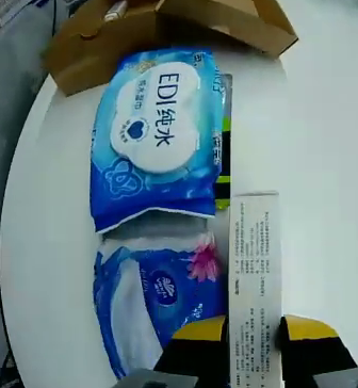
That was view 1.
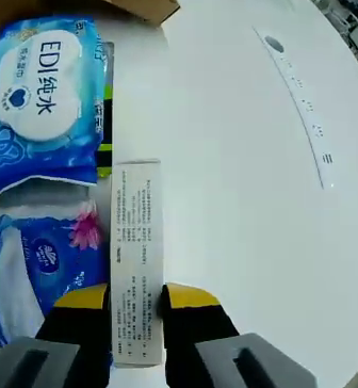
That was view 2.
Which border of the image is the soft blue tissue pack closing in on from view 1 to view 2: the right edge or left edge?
Left edge.

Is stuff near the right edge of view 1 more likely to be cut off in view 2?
No.

